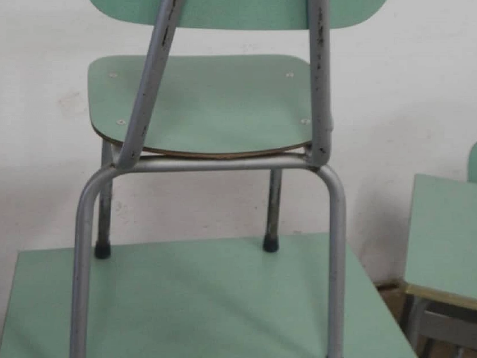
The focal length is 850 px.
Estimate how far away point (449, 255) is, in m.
1.25
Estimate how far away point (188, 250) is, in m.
1.41
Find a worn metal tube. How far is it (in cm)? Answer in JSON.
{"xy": [178, 2], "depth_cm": 84.5}
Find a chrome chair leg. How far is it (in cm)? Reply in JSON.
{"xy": [82, 285], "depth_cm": 101.1}
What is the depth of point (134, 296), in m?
1.28
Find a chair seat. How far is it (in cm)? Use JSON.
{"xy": [208, 103], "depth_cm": 109.7}
